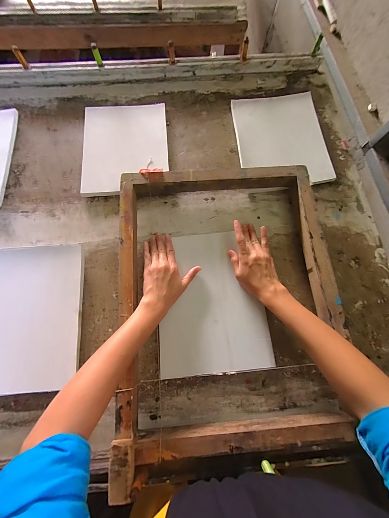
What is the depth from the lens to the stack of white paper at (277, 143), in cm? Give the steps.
Opposite edges: (231, 100), (335, 179)
True size across the line of sight ≈ 32.1 cm
Size in the image = √((335 - 231)² + (179 - 100)²) = 131 px
Focal length ≈ 210 px
Distance from the camera = focal length · true size / size in the image = 210 · 32.1 / 131 = 51.5 cm
